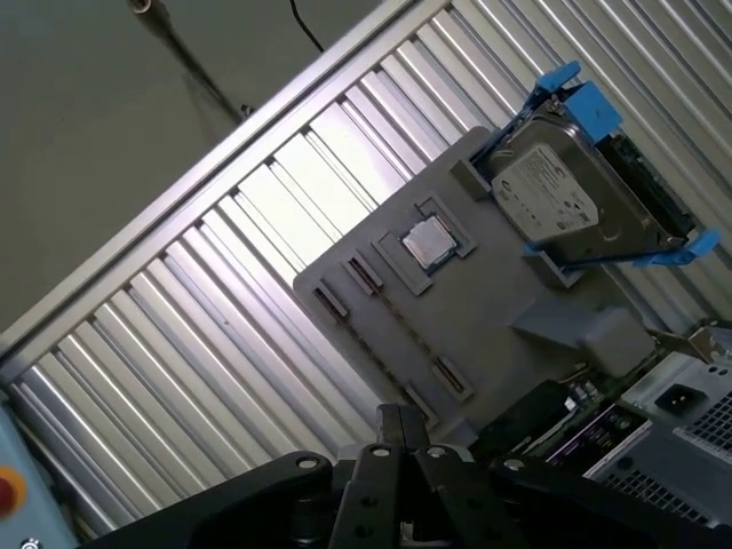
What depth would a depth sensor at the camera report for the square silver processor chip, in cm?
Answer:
36
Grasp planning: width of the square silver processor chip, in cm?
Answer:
3
